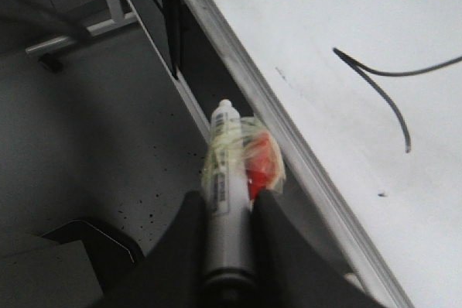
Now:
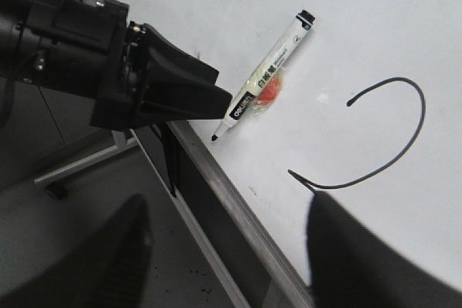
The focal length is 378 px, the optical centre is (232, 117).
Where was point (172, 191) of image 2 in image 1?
[173, 73]
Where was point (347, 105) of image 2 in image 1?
out of view
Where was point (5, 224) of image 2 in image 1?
[0, 92]
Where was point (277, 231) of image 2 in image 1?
[308, 124]
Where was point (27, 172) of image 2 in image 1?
[18, 41]
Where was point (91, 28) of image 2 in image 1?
moved
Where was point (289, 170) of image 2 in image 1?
[334, 49]
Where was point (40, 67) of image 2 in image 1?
moved
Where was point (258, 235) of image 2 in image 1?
[283, 127]
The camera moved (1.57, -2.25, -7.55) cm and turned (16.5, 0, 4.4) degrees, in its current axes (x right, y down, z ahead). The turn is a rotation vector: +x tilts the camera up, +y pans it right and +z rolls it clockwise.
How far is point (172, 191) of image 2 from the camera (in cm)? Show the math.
Same point in image 1: (173, 73)
Lens distortion: small
With the camera's turn undone = (173, 73) rotated by (-16.5, 0, -4.4) degrees = (173, 187)
Shift in y = 187 - 191 = -4 px, too small to triangulate
Depth by eye: about 80.4 cm
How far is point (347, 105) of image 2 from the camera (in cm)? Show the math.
Same point in image 1: out of view, so can't triangulate
Depth by eye: about 29.1 cm
